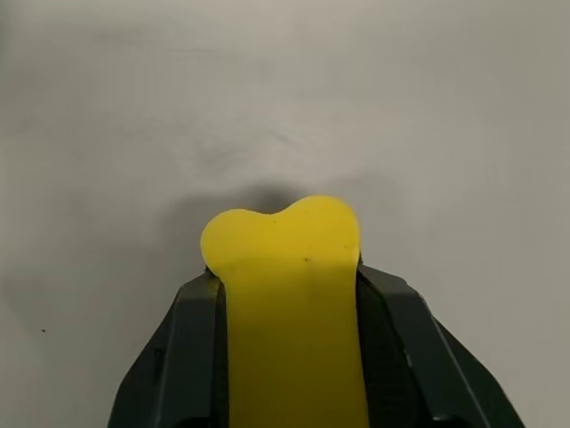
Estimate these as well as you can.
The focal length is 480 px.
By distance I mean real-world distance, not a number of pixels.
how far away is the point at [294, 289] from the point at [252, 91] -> 2.1 inches
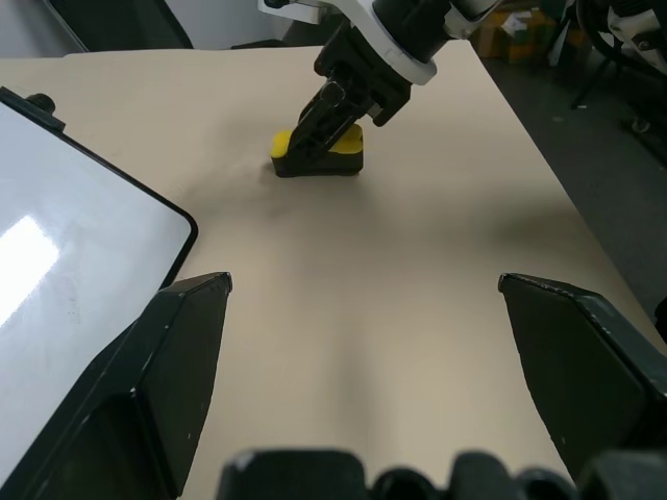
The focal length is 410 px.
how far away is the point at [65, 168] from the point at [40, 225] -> 1.5 inches
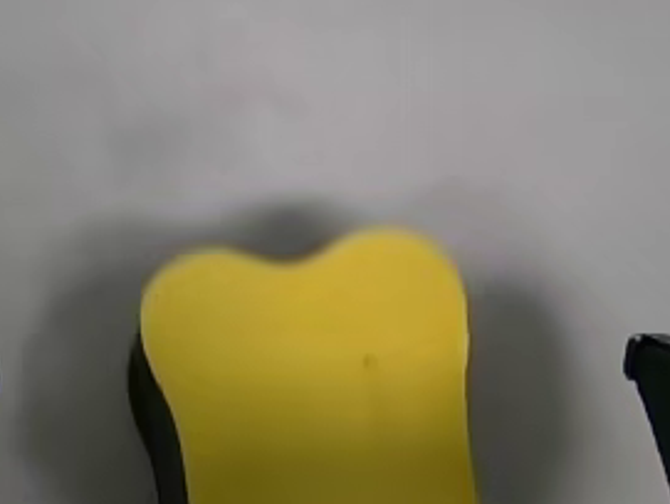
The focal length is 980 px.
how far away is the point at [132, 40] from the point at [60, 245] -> 1.1 inches
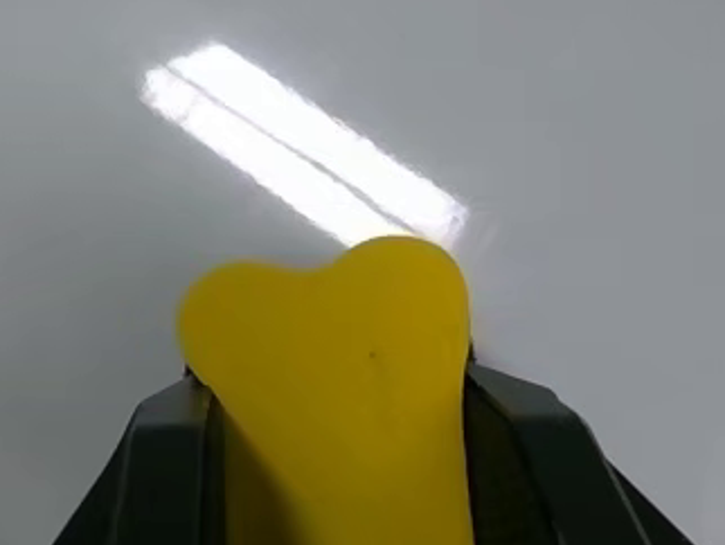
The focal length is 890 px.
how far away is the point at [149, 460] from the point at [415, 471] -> 1.1 inches
